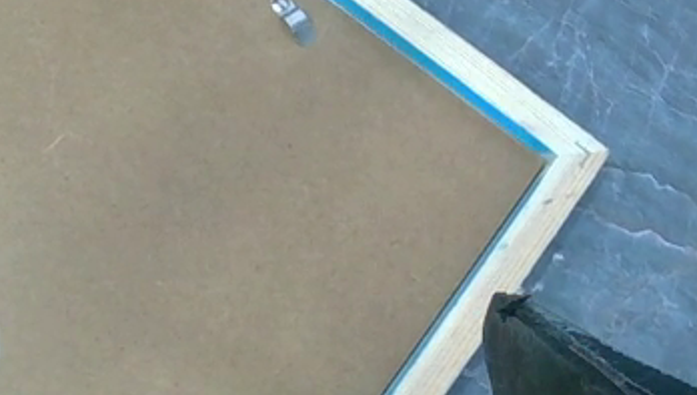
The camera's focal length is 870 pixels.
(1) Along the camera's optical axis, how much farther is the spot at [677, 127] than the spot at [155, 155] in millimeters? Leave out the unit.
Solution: 57
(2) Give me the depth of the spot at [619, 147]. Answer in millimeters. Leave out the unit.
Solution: 346
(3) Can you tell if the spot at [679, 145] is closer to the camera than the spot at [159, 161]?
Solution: no
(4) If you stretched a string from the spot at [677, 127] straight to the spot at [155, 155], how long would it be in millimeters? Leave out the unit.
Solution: 203
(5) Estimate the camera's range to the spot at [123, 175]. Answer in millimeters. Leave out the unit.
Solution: 292
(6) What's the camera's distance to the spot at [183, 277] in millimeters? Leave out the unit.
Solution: 288
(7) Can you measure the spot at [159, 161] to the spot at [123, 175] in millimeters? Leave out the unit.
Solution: 13
